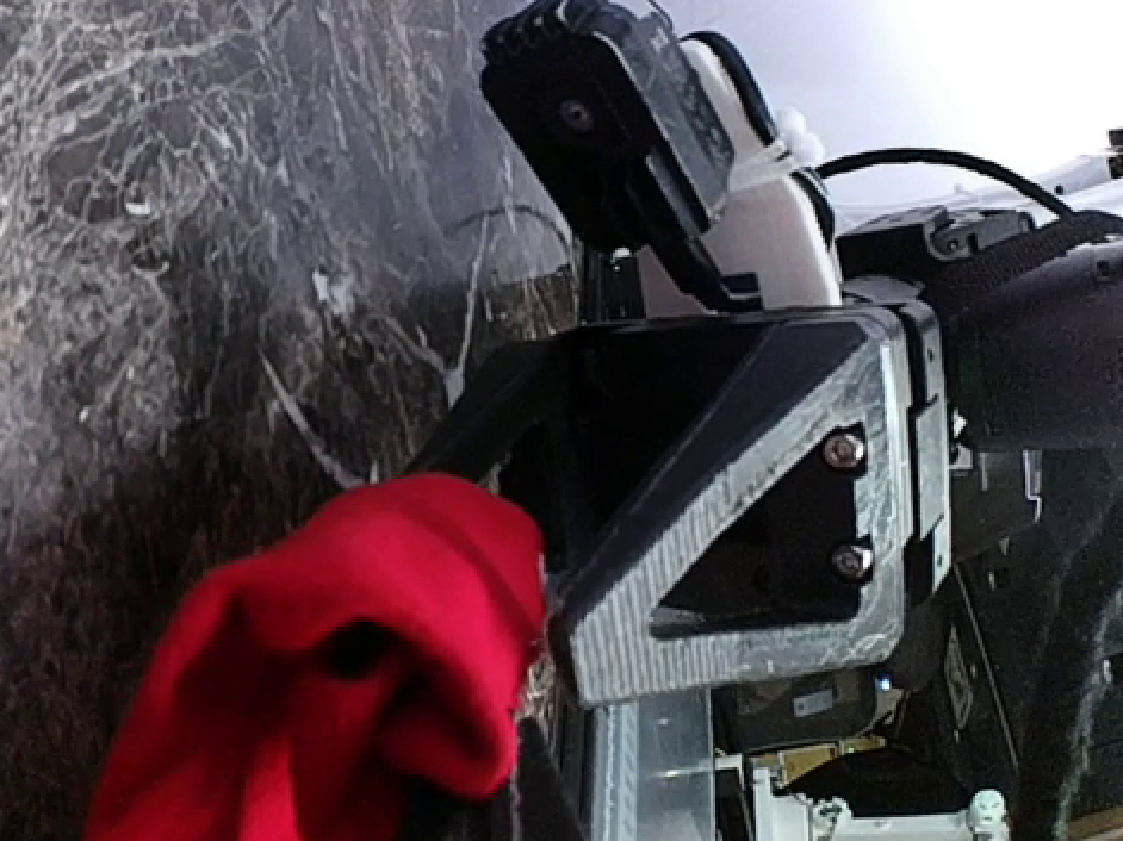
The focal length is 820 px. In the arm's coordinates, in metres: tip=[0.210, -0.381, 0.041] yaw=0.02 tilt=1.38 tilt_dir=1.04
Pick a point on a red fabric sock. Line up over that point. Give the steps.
Red fabric sock: pixel (263, 780)
Where the gripper would land: (219, 742)
Gap right in the image ~ -0.024 m (as if seen from straight overhead; perspective puts the point's pixel right of the landing spot)
Gap up in the image ~ -0.005 m
Image right, in the arm's axes = (cos(yaw), sin(yaw)) = (cos(0.02), sin(0.02)) = (1.000, 0.020)
Image up, in the arm's axes = (-sin(yaw), cos(yaw)) = (-0.020, 1.000)
Move = gap right * image right + gap up * image up = -0.024 * (1.000, 0.020) + (-0.005) * (-0.020, 1.000) = (-0.024, -0.005) m
Goal = tip + move = (0.210, -0.381) + (-0.024, -0.005) = (0.186, -0.386) m
Distance to move = sqrt((-0.024)**2 + (-0.005)**2) = 0.025 m
Lined up before the move (within 0.02 m)? 0.025 >= 0.02, so no
